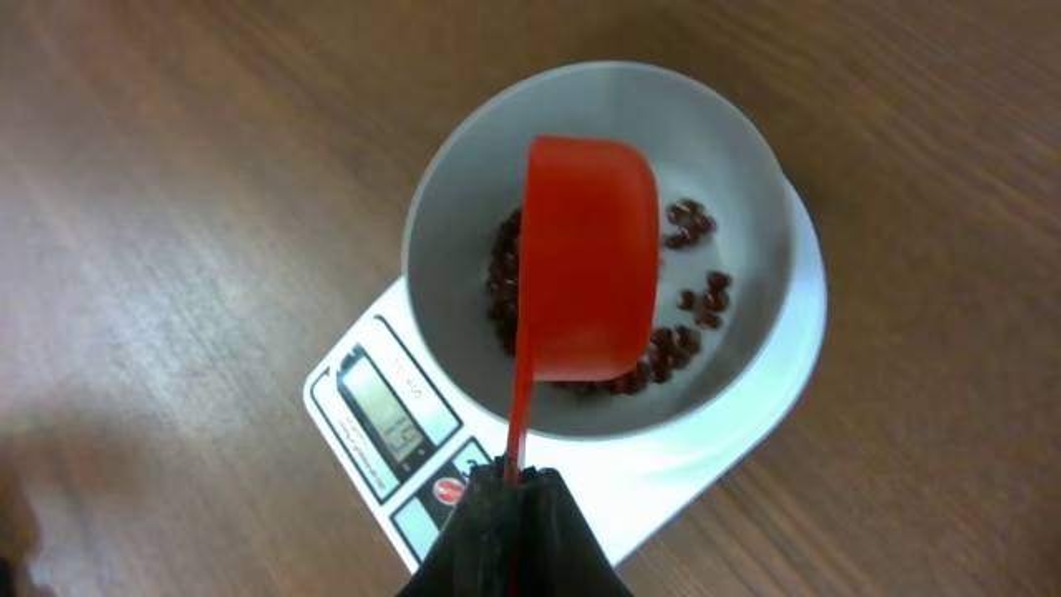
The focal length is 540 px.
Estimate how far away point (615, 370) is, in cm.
11.3
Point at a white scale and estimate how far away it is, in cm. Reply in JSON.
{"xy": [406, 430], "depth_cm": 24.0}
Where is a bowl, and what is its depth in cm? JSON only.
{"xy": [627, 101], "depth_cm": 18.2}
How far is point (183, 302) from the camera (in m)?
0.319
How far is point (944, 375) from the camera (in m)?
0.203
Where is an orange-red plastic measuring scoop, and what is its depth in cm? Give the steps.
Pixel: (591, 213)
Opposite edges: (519, 306), (651, 314)
Size in pixels = sqrt((651 - 519)**2 + (314 - 306)**2) = 132 px
Physical size ~ 2.7 cm
Distance = focal length * physical size / size in pixels = 540 * 2.7 / 132 = 11.0 cm
